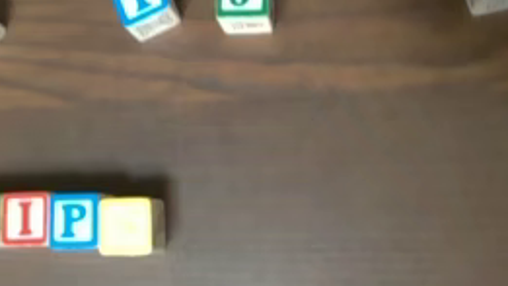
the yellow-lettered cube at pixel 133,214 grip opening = 3.4 cm
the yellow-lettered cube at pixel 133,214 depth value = 34.7 cm
